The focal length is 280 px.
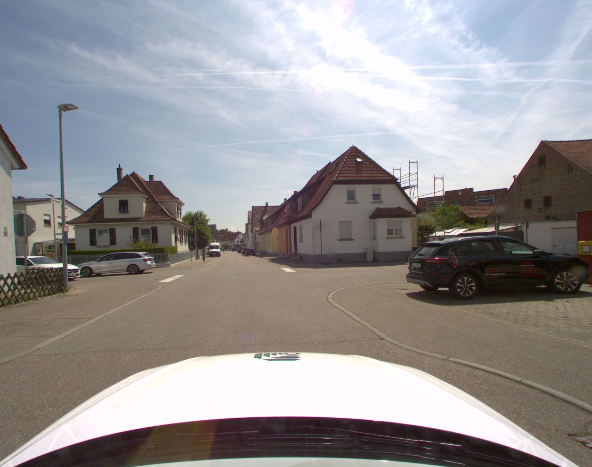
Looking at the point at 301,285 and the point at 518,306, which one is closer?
the point at 518,306

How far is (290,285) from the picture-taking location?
35.1ft

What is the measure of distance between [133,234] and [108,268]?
38.2 ft

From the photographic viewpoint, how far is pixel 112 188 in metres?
27.1

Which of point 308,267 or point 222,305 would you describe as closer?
point 222,305

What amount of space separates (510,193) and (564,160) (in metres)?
5.92

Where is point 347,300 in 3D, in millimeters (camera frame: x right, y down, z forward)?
(1375, 1824, 7825)

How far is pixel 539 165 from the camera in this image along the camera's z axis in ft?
95.6

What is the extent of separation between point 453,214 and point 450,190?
4819cm

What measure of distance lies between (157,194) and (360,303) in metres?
30.5

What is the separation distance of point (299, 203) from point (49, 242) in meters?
26.3

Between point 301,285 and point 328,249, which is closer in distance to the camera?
point 301,285

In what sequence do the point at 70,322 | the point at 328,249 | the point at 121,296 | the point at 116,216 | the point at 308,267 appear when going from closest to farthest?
the point at 70,322 → the point at 121,296 → the point at 308,267 → the point at 328,249 → the point at 116,216

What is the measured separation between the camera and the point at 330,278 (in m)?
12.8

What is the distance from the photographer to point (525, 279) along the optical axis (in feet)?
26.3

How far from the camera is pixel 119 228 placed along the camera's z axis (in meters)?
26.6

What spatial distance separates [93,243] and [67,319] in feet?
82.7

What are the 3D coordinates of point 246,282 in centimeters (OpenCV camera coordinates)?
(-213, 207, 1182)

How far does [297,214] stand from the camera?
26.2 metres

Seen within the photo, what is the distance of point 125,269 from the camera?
1673cm

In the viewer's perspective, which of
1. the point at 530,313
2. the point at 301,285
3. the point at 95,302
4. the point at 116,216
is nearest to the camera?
the point at 530,313

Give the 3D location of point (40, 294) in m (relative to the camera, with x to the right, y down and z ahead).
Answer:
(-7.59, 1.80, 7.72)

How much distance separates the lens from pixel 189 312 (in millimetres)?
6323
